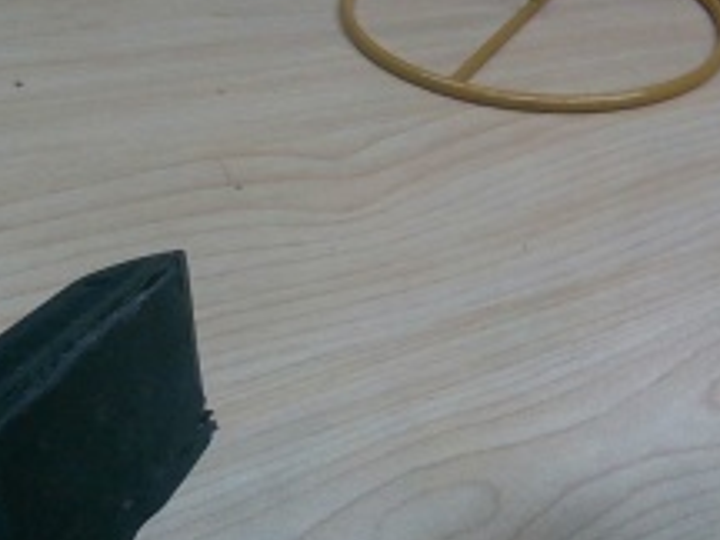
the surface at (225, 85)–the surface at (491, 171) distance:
103 mm
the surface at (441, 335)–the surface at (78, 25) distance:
212 mm
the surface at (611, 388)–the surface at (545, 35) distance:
175 mm
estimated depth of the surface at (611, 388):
156 mm
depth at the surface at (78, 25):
299 mm
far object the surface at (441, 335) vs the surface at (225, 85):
The surface at (225, 85)
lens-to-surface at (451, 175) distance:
217 mm
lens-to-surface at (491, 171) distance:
218 mm
